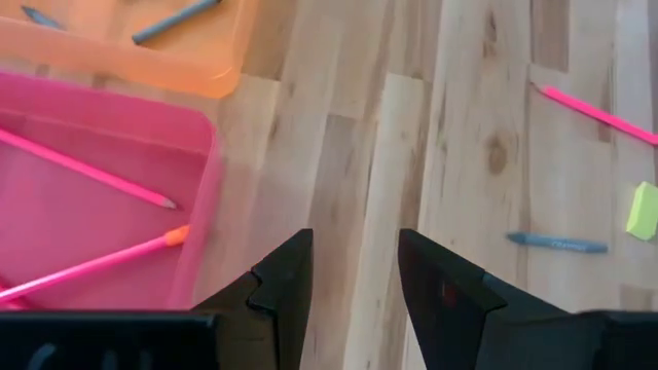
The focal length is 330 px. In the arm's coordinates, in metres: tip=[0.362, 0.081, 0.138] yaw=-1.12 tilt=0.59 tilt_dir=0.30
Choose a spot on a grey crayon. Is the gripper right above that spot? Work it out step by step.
Grey crayon: pixel (166, 25)
Where the gripper would land: (325, 258)
Offset right in the image ≈ -0.132 m
Offset up in the image ≈ 0.184 m
Image right, in the arm's axes = (cos(yaw), sin(yaw)) = (cos(-1.12), sin(-1.12)) = (0.436, -0.900)
Image up, in the arm's axes = (-sin(yaw), cos(yaw)) = (0.900, 0.436)
Move = offset right × image right + offset up × image up = -0.132 × (0.436, -0.900) + 0.184 × (0.900, 0.436) = (0.108, 0.199) m
Target = tip + move = (0.362, 0.081) + (0.108, 0.199) = (0.470, 0.280) m
Distance to move = √(0.108² + 0.199²) = 0.226 m
Lined up (within 0.02 m)? 0.226 ≥ 0.02, so no
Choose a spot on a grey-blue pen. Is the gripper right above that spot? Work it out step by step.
Grey-blue pen: pixel (524, 237)
Where the gripper would land: (325, 258)
Offset right in the image ≈ 0.166 m
Offset up in the image ≈ 0.017 m
Image right, in the arm's axes = (cos(yaw), sin(yaw)) = (cos(-1.12), sin(-1.12)) = (0.436, -0.900)
Image up, in the arm's axes = (-sin(yaw), cos(yaw)) = (0.900, 0.436)
Move = offset right × image right + offset up × image up = 0.166 × (0.436, -0.900) + 0.017 × (0.900, 0.436) = (0.088, -0.142) m
Target = tip + move = (0.362, 0.081) + (0.088, -0.142) = (0.450, -0.061) m
Distance to move = √(0.088² + (-0.142)²) = 0.167 m
Lined up (within 0.02 m)? 0.167 ≥ 0.02, so no
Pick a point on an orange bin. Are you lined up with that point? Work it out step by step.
Orange bin: pixel (97, 26)
Where the gripper would land: (325, 258)
Offset right in the image ≈ -0.187 m
Offset up in the image ≈ 0.181 m
Image right, in the arm's axes = (cos(yaw), sin(yaw)) = (cos(-1.12), sin(-1.12)) = (0.436, -0.900)
Image up, in the arm's axes = (-sin(yaw), cos(yaw)) = (0.900, 0.436)
Move = offset right × image right + offset up × image up = -0.187 × (0.436, -0.900) + 0.181 × (0.900, 0.436) = (0.081, 0.247) m
Target = tip + move = (0.362, 0.081) + (0.081, 0.247) = (0.443, 0.328) m
Distance to move = √(0.081² + 0.247²) = 0.260 m
Lined up (within 0.02 m)? 0.260 ≥ 0.02, so no
